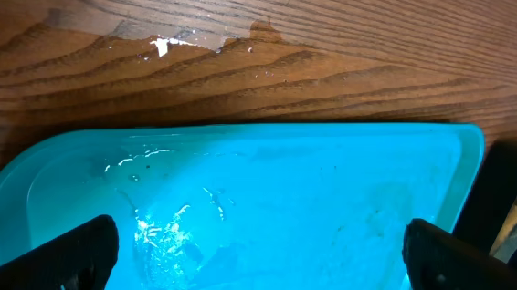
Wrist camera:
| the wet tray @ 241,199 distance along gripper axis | 10 centimeters |
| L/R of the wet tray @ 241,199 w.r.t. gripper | Left |
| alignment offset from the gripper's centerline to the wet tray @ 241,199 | Left: 1 centimeter / down: 7 centimeters |
